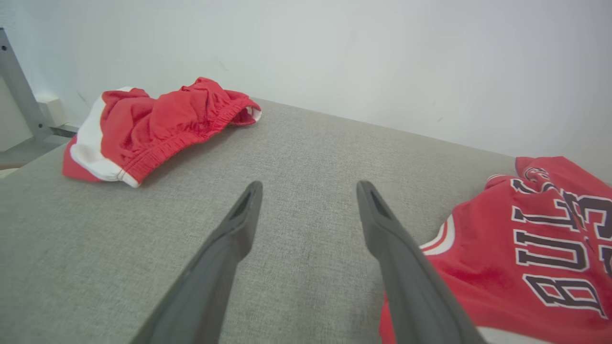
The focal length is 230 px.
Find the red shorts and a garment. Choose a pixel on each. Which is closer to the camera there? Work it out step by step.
Red shorts: at (158, 123), depth ≈ 23.4 cm
Garment: at (526, 248), depth ≈ 18.0 cm
Comparison: 18.0 < 23.4
Closer to the camera: garment
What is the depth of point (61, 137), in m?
0.63
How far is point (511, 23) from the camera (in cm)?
45.5
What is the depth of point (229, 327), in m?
0.15
